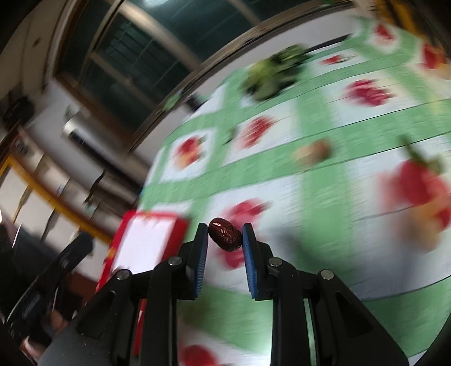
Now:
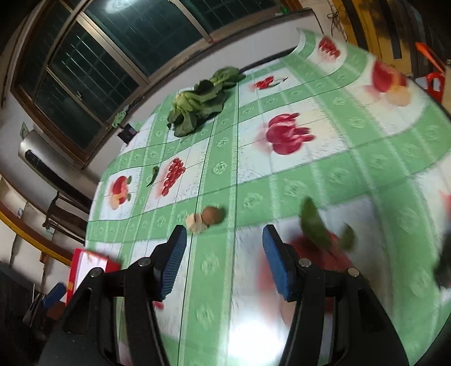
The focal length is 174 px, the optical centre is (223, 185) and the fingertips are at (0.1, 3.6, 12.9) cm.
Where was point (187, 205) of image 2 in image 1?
[286, 148]
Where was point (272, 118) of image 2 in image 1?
[351, 83]
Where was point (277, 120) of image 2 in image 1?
[356, 84]
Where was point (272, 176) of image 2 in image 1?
[365, 122]
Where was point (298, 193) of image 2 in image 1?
[391, 133]
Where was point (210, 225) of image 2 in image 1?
[320, 159]
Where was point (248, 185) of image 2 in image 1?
[347, 129]
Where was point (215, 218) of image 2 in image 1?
[324, 153]
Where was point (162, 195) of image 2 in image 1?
[248, 147]
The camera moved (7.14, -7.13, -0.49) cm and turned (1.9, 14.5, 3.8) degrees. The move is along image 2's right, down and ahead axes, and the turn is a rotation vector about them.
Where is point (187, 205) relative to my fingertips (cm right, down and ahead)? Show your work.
In image 1: (286, 148)
Lens distortion: small
Corrected for the turn = (286, 148) rotated by (-1.9, -14.5, -3.8) degrees = (237, 153)
Disparity in y = 153 - 205 = -52 px
Pixels from centre = 153 - 185 = -32 px
Depth = (focal length · move down - pixels from centre · move ahead) / disparity = (174 · (-7.13) - (-32) · (-0.49)) / (-52) = (-1240.62 - 15.68) / (-52) = -1256.3 / (-52) = 24.2 cm
Right of the camera ≈ -5.2 cm
Down from the camera ≈ 2.9 cm
Offset = (right, down, depth) - fingertips = (-5.2, 2.9, 24.2) - (0.1, 3.6, 12.9) = (-5.3, -0.7, 11.3) cm
Between the fingers? no
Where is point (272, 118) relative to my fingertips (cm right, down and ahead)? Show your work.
In image 1: (351, 83)
Lens distortion: too large to triangulate
Depth ≈ 24.6 cm
Right of the camera ≈ 7.5 cm
Down from the camera ≈ -10.3 cm
Offset = (right, down, depth) - fingertips = (7.5, -10.3, 24.6) - (0.1, 3.6, 12.9) = (7.4, -13.9, 11.7) cm
Between the fingers? no
